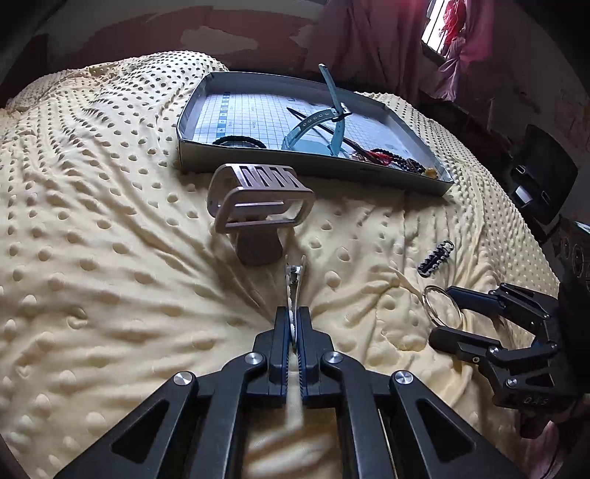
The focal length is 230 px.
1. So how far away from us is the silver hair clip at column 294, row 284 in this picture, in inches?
5
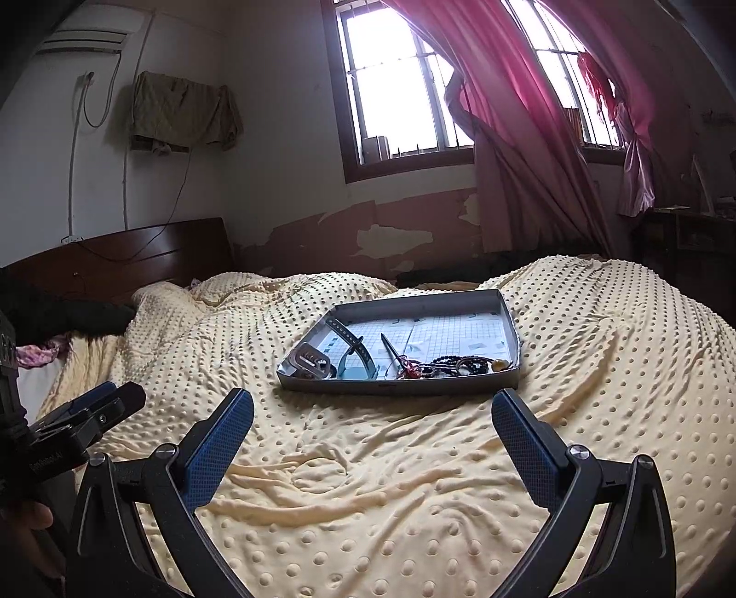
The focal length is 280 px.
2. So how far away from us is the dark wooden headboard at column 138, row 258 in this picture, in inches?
40
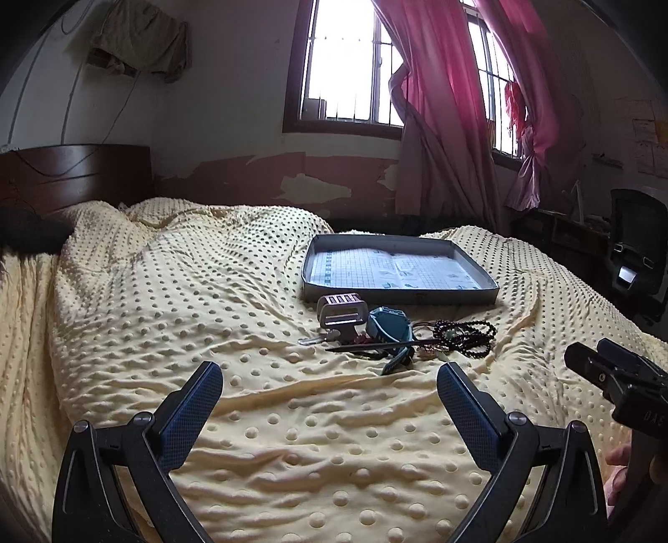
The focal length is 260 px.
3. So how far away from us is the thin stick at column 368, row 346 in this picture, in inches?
11
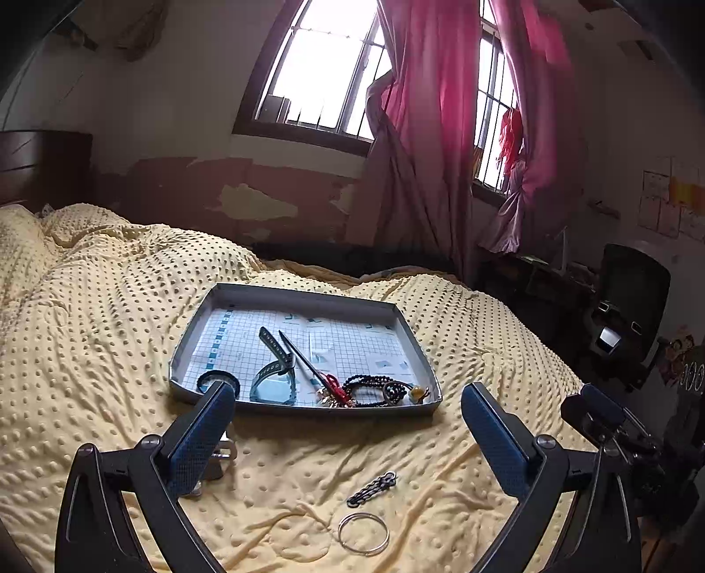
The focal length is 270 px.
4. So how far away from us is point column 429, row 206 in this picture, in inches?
46
